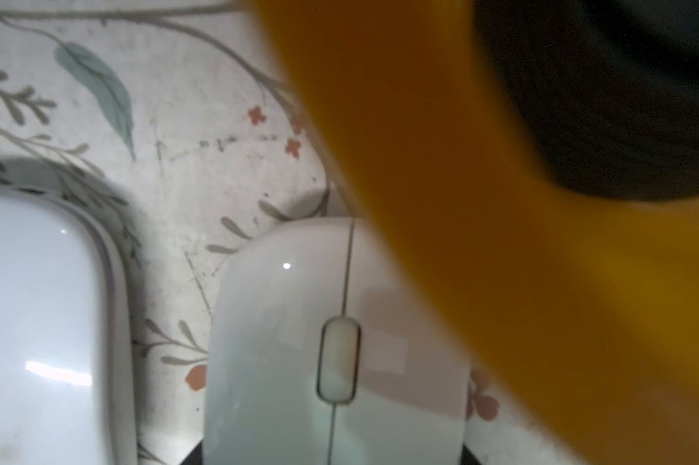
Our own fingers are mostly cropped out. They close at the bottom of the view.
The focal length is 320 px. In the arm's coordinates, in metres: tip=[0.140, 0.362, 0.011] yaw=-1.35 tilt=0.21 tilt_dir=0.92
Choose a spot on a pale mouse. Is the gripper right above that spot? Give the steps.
Pale mouse: at (335, 383)
Where the gripper would land: (337, 434)
Error right in the image ≈ 0.003 m
Error up in the image ≈ 0.035 m
Image right, in the arm's axes = (cos(yaw), sin(yaw)) = (cos(-1.35), sin(-1.35)) = (0.219, -0.976)
Image up, in the arm's axes = (-sin(yaw), cos(yaw)) = (0.976, 0.219)
Move = error right × image right + error up × image up = 0.003 × (0.219, -0.976) + 0.035 × (0.976, 0.219) = (0.035, 0.005) m
New position = tip + move = (0.140, 0.362) + (0.035, 0.005) = (0.175, 0.367) m
Distance to move = √(0.035² + 0.005²) = 0.035 m
Lined up (within 0.02 m)? 0.035 ≥ 0.02, so no
